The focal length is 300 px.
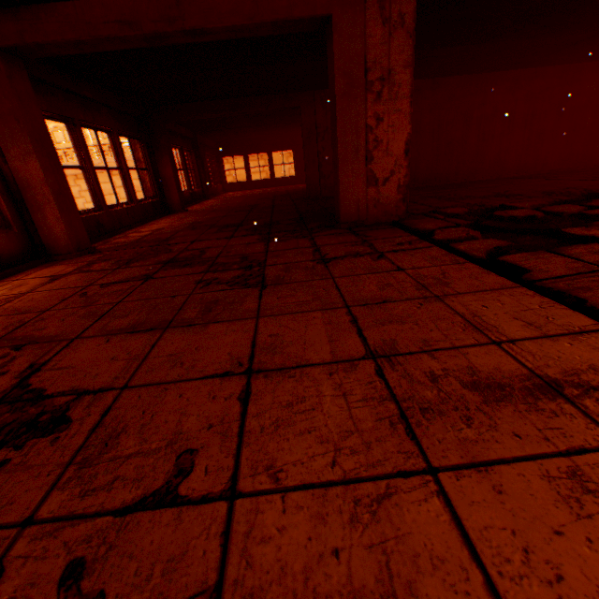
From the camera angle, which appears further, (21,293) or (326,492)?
(21,293)

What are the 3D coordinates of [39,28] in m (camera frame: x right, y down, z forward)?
(-2.78, -2.90, 3.21)

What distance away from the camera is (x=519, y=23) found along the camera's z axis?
492cm

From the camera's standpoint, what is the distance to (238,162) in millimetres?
35375

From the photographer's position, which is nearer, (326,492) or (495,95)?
(326,492)

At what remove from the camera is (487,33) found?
5.16 m

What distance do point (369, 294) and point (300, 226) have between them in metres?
2.98

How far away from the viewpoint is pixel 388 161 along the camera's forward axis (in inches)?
155

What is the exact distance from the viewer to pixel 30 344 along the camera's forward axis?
1804mm

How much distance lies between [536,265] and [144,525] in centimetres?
265

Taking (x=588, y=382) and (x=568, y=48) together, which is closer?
(x=588, y=382)

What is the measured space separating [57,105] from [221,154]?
13410mm

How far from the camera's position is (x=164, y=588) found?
0.65 metres

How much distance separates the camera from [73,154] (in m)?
42.1

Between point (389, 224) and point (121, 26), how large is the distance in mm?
3862

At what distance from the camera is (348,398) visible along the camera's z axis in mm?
1126

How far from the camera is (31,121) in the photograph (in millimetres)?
3613

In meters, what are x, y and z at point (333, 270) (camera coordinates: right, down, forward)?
(0.29, -0.24, 2.52)

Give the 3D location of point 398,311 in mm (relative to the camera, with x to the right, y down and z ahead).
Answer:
(572, 68, 1735)

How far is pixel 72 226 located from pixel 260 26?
3460 millimetres

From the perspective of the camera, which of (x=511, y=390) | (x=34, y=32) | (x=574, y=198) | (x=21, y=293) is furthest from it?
(x=574, y=198)

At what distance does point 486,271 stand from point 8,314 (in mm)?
3615

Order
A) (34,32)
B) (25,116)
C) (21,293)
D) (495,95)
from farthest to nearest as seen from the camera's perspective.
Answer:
(495,95)
(25,116)
(34,32)
(21,293)
